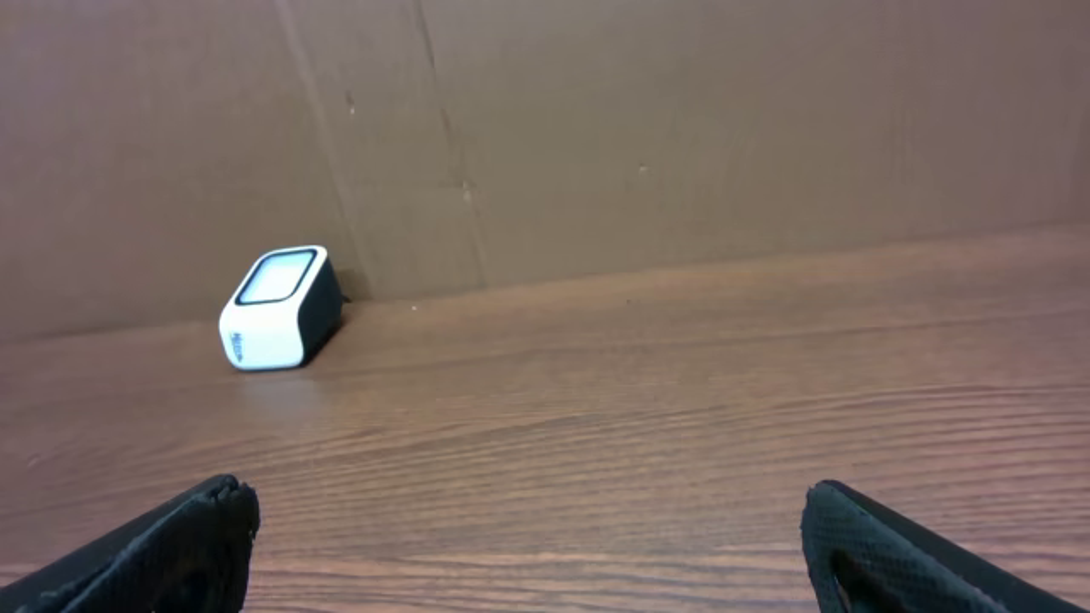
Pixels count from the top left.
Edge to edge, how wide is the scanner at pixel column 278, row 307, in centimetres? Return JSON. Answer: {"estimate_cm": 13.0}
